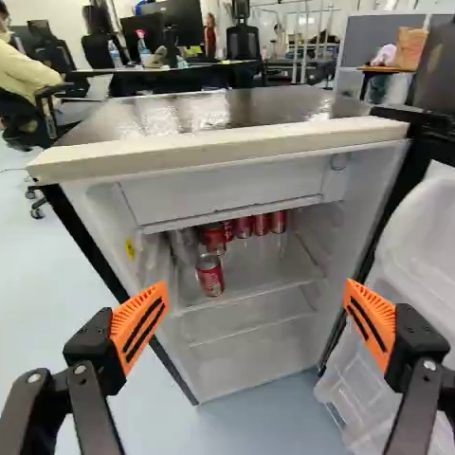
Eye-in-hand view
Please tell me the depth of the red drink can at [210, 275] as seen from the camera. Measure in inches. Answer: approximately 20.0in
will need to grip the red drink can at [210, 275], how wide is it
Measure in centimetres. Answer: approximately 5.3cm
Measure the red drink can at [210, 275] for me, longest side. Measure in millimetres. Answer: approximately 107mm
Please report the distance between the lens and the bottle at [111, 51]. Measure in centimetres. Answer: approximately 165.4cm
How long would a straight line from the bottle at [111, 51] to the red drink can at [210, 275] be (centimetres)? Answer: approximately 212.9cm
